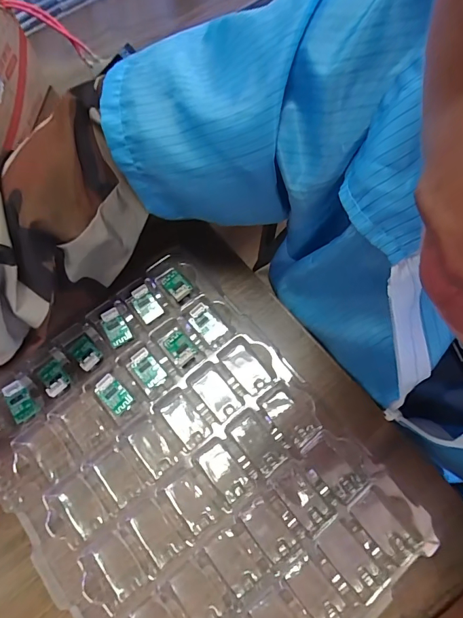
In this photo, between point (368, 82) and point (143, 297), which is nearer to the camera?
point (368, 82)

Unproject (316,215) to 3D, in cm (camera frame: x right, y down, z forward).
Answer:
(5.3, -5.8, 25.2)

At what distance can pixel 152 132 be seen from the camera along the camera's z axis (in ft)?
0.776

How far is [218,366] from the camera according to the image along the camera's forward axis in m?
0.298

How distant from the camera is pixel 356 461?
0.926 feet

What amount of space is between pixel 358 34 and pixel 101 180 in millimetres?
170

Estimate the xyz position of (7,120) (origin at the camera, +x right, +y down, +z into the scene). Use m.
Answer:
(-0.199, -0.168, 0.358)

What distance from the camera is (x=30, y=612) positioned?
0.260 meters

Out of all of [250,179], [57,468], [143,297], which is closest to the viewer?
[250,179]

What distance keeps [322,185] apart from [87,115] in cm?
15.2

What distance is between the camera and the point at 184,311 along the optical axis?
1.040ft

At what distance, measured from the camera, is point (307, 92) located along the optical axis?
20.2cm

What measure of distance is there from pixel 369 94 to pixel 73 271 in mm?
196

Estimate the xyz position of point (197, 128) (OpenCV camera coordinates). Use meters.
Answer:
(-0.019, -0.101, 0.225)

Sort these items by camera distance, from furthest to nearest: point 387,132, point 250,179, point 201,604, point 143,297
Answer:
point 143,297
point 201,604
point 250,179
point 387,132

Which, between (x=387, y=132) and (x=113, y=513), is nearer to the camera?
(x=387, y=132)

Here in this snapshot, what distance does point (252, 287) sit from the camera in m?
0.337

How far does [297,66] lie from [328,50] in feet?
0.054

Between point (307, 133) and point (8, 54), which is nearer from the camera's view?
point (307, 133)

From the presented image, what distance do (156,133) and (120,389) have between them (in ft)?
0.595

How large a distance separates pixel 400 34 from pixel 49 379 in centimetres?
30.5

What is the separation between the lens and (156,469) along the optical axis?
11.19 inches

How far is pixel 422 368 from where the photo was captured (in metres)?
0.214
